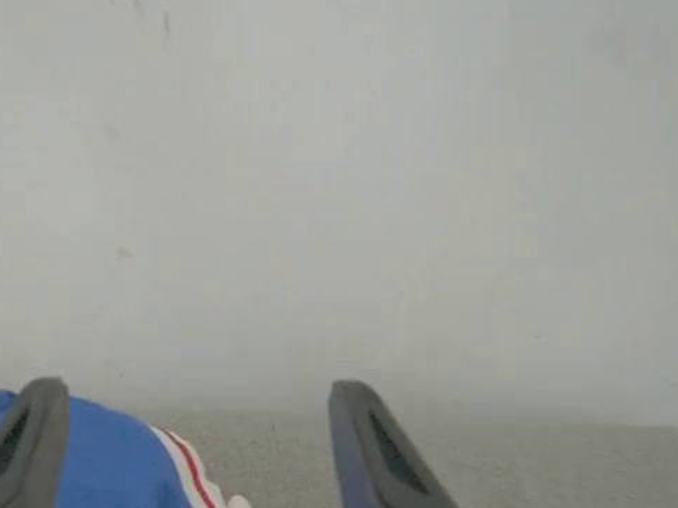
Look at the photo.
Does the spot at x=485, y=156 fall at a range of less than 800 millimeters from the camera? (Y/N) Y
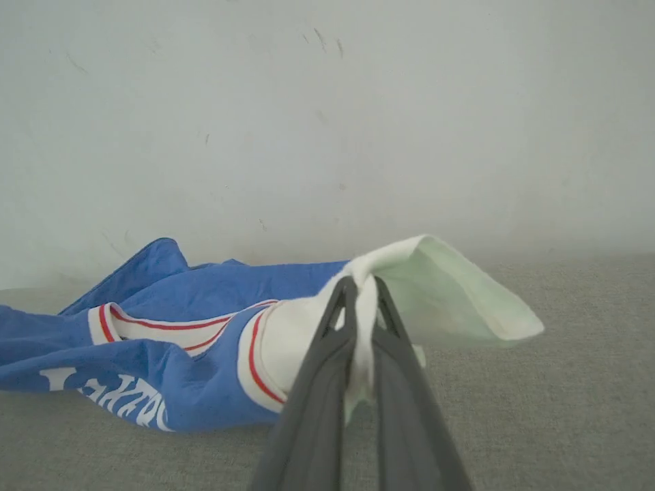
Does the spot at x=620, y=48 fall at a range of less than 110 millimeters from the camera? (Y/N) N
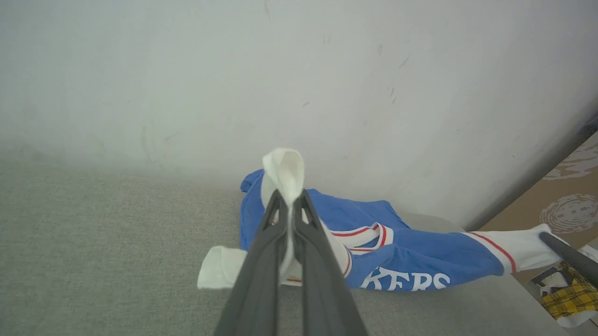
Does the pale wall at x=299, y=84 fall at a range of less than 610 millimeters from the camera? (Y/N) Y
